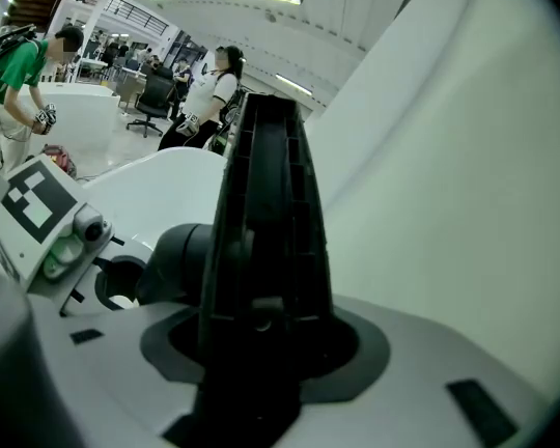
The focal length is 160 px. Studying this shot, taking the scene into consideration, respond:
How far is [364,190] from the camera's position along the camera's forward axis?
368 millimetres

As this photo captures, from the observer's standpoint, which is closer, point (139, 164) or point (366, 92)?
point (366, 92)

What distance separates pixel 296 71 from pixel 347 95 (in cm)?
458.6

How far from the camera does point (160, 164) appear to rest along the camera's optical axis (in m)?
0.743

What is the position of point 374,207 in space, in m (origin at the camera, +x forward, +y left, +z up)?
(0.283, -0.185, 0.029)

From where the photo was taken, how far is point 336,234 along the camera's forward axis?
0.368 meters

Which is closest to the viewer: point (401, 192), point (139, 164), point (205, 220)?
point (401, 192)

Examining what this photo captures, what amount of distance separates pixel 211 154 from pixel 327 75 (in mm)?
3800

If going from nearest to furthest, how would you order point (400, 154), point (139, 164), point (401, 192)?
point (401, 192)
point (400, 154)
point (139, 164)

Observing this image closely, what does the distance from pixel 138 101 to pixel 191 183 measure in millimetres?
2472

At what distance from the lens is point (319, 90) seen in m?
3.226

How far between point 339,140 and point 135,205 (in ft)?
3.340

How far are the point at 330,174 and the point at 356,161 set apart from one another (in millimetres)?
78

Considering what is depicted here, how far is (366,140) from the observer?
34.9 cm

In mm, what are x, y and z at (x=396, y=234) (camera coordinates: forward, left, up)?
(198, -165, -18)

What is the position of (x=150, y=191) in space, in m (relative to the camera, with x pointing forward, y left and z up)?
(0.741, 0.761, 0.182)

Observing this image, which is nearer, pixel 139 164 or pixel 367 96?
pixel 367 96

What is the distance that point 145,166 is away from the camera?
0.649 m

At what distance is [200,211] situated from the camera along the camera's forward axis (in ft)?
3.320

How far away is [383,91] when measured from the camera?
0.291 metres

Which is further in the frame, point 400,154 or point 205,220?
point 205,220

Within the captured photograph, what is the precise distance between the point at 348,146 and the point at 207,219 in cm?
95.6

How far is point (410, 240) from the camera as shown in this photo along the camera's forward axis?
6.75 inches
